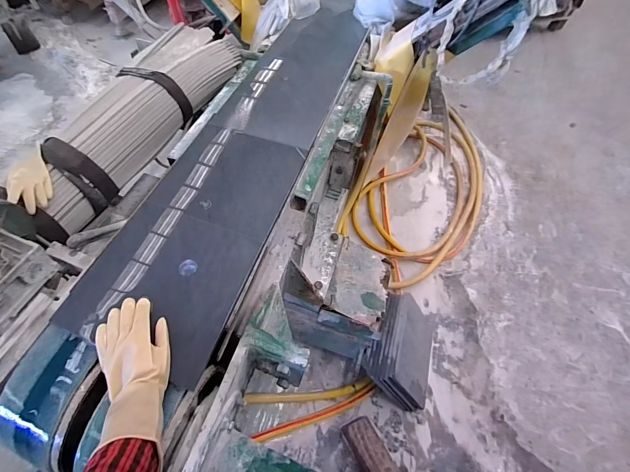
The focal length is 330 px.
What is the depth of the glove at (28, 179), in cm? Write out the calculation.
Edge pixels: (35, 146), (35, 213)
True size ~ 18.9 cm
Size in the image = 213 - 146 = 67 px
Depth = focal length * true size / size in the image = 330 * 18.9 / 67 = 93.1 cm
